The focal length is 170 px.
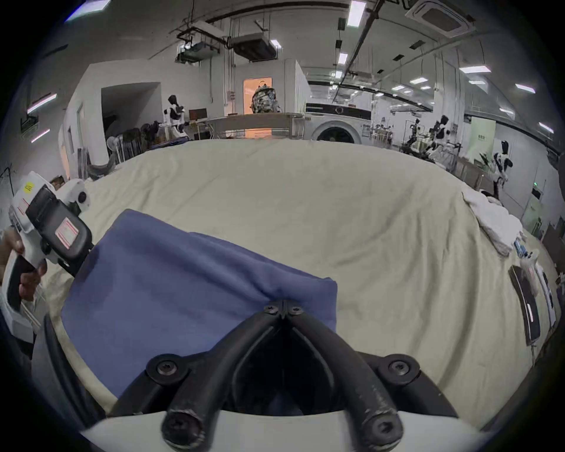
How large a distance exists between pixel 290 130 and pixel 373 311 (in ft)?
5.032

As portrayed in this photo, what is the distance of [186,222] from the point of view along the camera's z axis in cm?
21.5

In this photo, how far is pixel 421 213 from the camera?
0.232m

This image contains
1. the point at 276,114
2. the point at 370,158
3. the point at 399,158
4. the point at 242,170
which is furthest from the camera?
the point at 276,114

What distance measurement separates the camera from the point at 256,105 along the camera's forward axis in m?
1.226

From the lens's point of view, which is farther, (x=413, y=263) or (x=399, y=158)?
(x=399, y=158)

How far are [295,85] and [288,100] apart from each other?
745 millimetres

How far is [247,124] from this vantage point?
1257 millimetres

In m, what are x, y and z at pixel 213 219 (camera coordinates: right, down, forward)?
(-0.095, -0.009, 0.219)

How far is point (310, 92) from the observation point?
5.931 metres

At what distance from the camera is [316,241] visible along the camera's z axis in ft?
0.620

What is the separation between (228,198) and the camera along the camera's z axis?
265 mm

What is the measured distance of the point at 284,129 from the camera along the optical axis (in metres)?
1.386

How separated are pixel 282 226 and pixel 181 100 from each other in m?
6.084

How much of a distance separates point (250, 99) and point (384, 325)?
7184mm

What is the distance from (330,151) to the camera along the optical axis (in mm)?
555

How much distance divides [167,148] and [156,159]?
0.306 m

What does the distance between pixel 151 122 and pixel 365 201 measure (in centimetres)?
591.0

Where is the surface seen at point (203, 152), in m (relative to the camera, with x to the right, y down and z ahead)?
(-0.312, -0.292, 0.575)

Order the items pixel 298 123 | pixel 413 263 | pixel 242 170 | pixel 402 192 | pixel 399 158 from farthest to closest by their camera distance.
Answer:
1. pixel 298 123
2. pixel 399 158
3. pixel 242 170
4. pixel 402 192
5. pixel 413 263

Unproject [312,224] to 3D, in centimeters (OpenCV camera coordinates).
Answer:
(3.8, -0.2, 21.2)

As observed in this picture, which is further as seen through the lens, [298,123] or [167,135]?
[167,135]

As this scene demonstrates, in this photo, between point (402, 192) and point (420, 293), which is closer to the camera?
point (420, 293)
